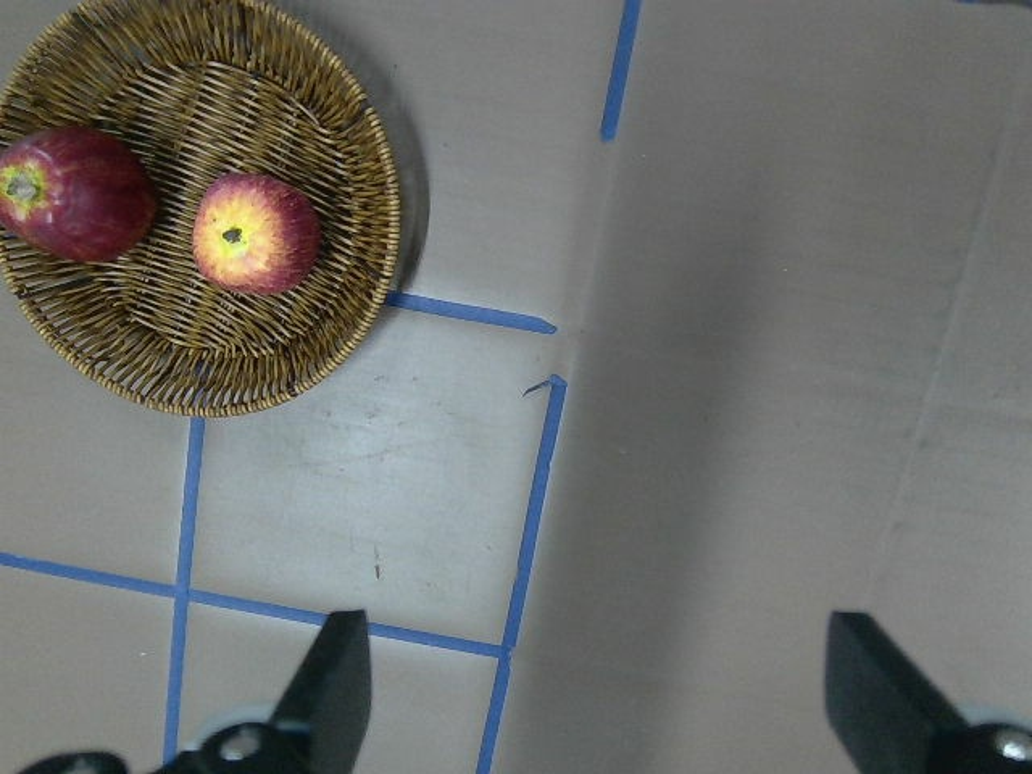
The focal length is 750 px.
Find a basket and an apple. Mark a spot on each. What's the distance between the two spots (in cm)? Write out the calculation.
Basket: pixel (216, 87), depth: about 46.1 cm
Apple: pixel (255, 226), depth: about 41.2 cm
Difference in the image plane: about 10.5 cm
Depth difference = 46.1 - 41.2 = 4.9 cm
Straight-line distance = sqrt(difference in the image plane^2 + depth difference^2) = sqrt(10.5^2 + 4.9^2) = 11.6 cm
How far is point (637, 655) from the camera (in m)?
0.532
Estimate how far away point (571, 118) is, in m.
0.463
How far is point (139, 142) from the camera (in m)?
0.469
